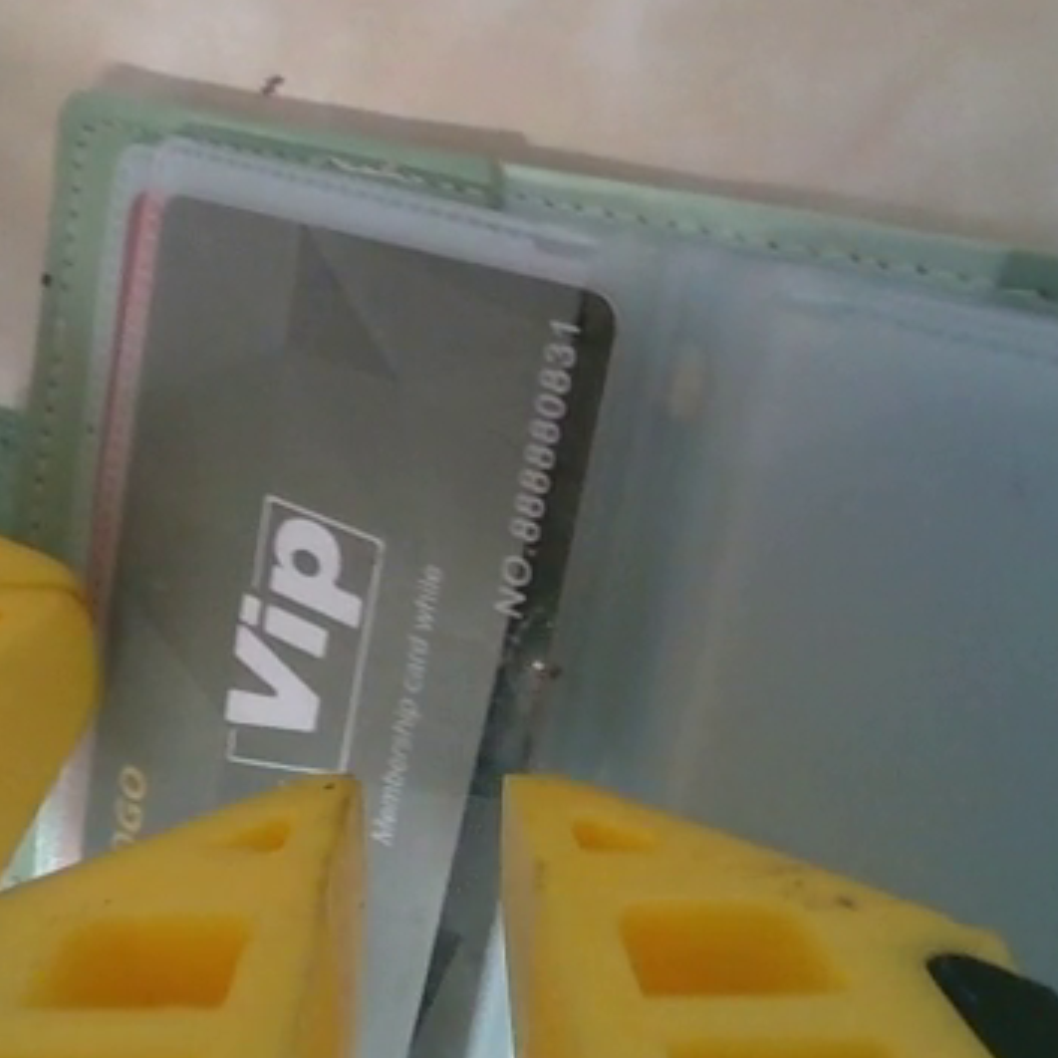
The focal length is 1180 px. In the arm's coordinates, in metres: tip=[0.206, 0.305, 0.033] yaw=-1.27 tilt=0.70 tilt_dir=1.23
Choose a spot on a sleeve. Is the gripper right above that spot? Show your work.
Sleeve: pixel (339, 404)
Spot straight below the gripper: (527, 770)
Gap right in the image: about -0.022 m
Gap up in the image: about 0.032 m
Image right, in the arm's axes = (cos(yaw), sin(yaw)) = (cos(-1.27), sin(-1.27)) = (0.296, -0.955)
Image up, in the arm's axes = (-sin(yaw), cos(yaw)) = (0.955, 0.296)
Move = gap right * image right + gap up * image up = -0.022 * (0.296, -0.955) + 0.032 * (0.955, 0.296) = (0.024, 0.030) m
Target = tip + move = (0.206, 0.305) + (0.024, 0.030) = (0.230, 0.335) m
Length of the move = sqrt(0.024^2 + 0.030^2) = 0.038 m
Lined up (within 0.02 m)? 0.038 >= 0.02, so no
